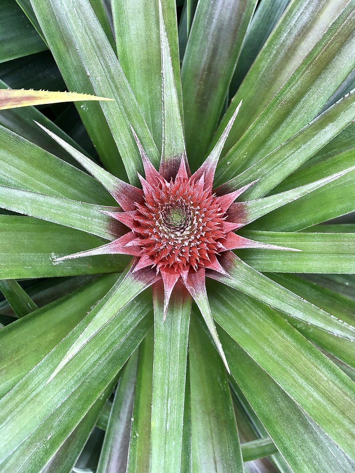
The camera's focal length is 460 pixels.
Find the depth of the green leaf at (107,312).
approx. 276 mm
